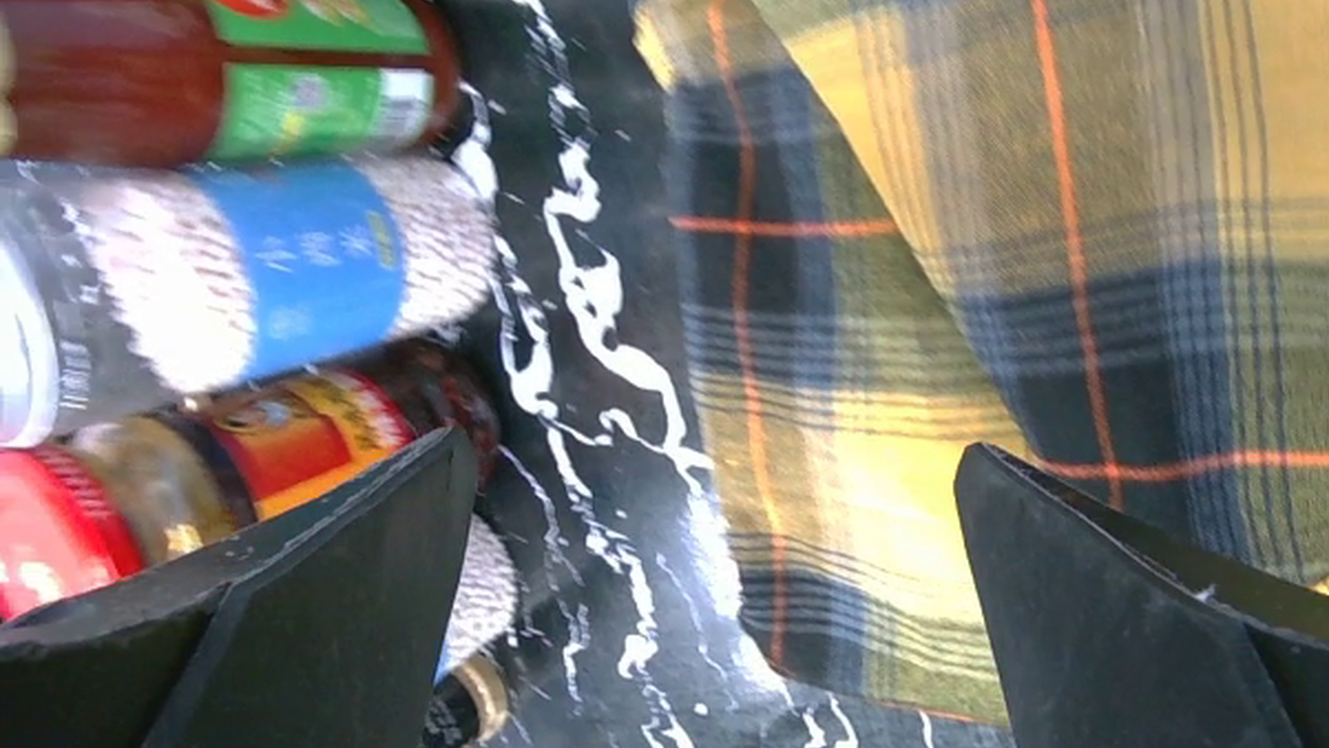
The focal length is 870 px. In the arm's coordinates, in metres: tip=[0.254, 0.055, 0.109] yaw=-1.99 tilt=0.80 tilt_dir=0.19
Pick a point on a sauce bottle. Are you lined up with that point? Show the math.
Sauce bottle: pixel (149, 63)
Going straight down, the gripper lands at: (852, 372)
Gap right in the image ≈ -0.147 m
Gap up in the image ≈ 0.072 m
Image right, in the arm's axes = (cos(yaw), sin(yaw)) = (cos(-1.99), sin(-1.99)) = (-0.407, -0.913)
Image up, in the arm's axes = (-sin(yaw), cos(yaw)) = (0.913, -0.407)
Move = gap right × image right + gap up × image up = -0.147 × (-0.407, -0.913) + 0.072 × (0.913, -0.407) = (0.126, 0.105) m
Target = tip + move = (0.254, 0.055) + (0.126, 0.105) = (0.380, 0.160) m
Length of the move = √(0.126² + 0.105²) = 0.164 m
Lined up (within 0.02 m)? 0.164 ≥ 0.02, so no
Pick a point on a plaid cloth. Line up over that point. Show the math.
Plaid cloth: pixel (1040, 89)
Going straight down, the gripper lands at: (852, 372)
Gap right in the image ≈ 0.041 m
Gap up in the image ≈ 0.062 m
Image right, in the arm's axes = (cos(yaw), sin(yaw)) = (cos(-1.99), sin(-1.99)) = (-0.407, -0.913)
Image up, in the arm's axes = (-sin(yaw), cos(yaw)) = (0.913, -0.407)
Move = gap right × image right + gap up × image up = 0.041 × (-0.407, -0.913) + 0.062 × (0.913, -0.407) = (0.040, -0.063) m
Target = tip + move = (0.254, 0.055) + (0.040, -0.063) = (0.294, -0.008) m
Length of the move = √(0.040² + (-0.063)²) = 0.075 m
Lined up before the move (within 0.02 m)? 0.075 ≥ 0.02, so no
